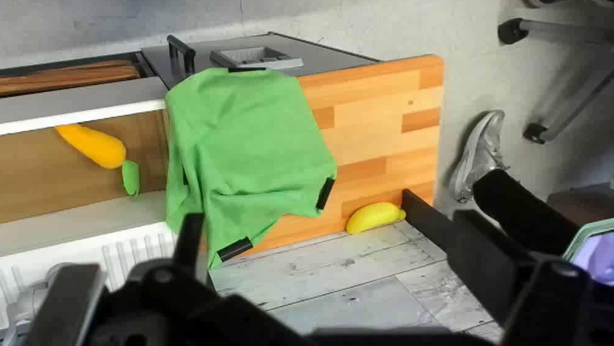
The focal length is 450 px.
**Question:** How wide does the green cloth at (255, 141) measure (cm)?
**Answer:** 22.0 cm

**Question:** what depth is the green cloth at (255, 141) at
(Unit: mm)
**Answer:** 589 mm

